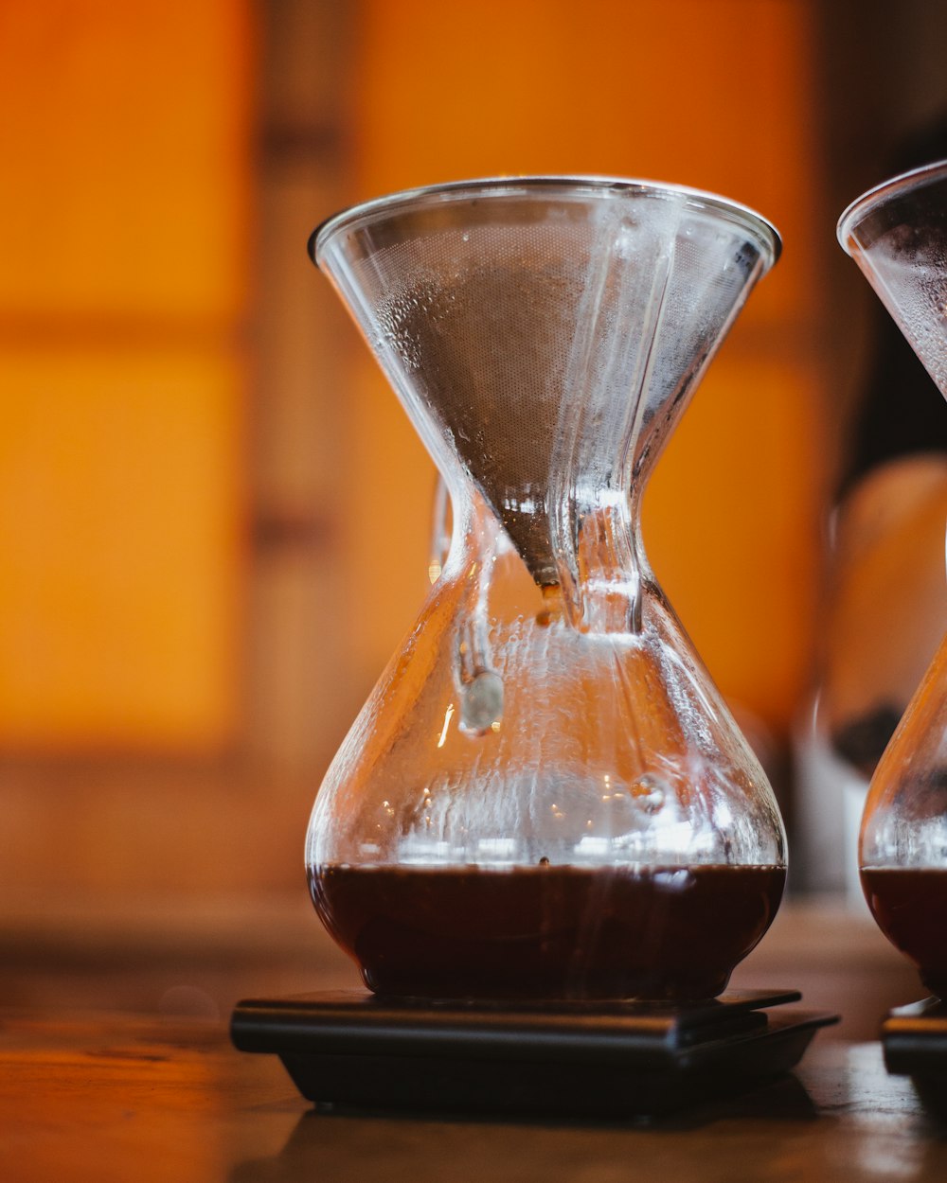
Whats the length of the glass carafe near [544, 609]
Answer in mm. Just the number. -> 228
Length of the glass cone rim near [549, 181], in mm? Just the number. -> 128
Would the metal mesh filter cone near [544, 325] make it through a 200 mm-wide passage? -> yes
What is the depth value of the metal mesh filter cone near [544, 325], in mm? Just the number. -> 609
